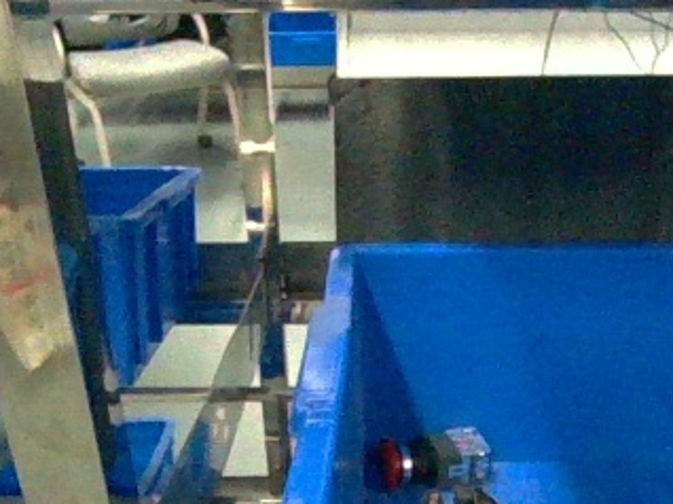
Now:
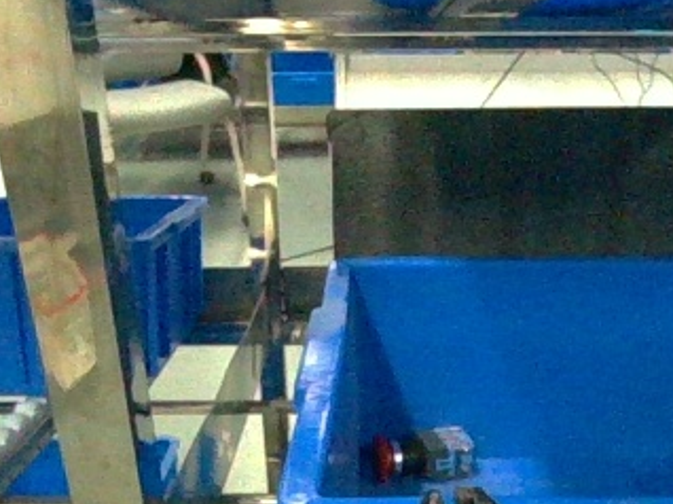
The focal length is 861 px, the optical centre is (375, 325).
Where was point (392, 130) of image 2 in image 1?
[399, 101]
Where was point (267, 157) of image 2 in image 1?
[264, 123]
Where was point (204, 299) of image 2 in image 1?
[198, 277]
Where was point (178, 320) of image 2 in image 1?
[172, 301]
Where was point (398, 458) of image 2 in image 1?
[408, 464]
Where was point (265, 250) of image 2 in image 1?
[263, 223]
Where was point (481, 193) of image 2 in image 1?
[500, 173]
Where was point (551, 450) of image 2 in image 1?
[573, 452]
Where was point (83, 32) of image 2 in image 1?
out of view
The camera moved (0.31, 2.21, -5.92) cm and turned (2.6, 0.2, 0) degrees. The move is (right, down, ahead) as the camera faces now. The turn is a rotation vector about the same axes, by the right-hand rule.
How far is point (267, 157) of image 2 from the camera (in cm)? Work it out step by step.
In image 1: (264, 123)
Lens distortion: small
Corrected for the turn = (264, 123) rotated by (-2.6, -0.2, 0) degrees = (262, 164)
Shift in y = 164 - 157 = 7 px, too small to triangulate
Depth ≈ 105.5 cm
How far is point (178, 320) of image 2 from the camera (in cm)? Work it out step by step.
In image 1: (172, 301)
Lens distortion: small
Corrected for the turn = (172, 301) rotated by (-2.6, -0.2, 0) degrees = (169, 340)
Shift in y = 340 - 320 = 20 px
Pixels from centre = 340 - 325 = 15 px
Depth = (focal length · move down - pixels from centre · move ahead) / shift = (861 · 2.21 - 15 · (-5.92)) / 20 = (1902.81 - (-88.8)) / 20 = 1991.61 / 20 = 99.6 cm
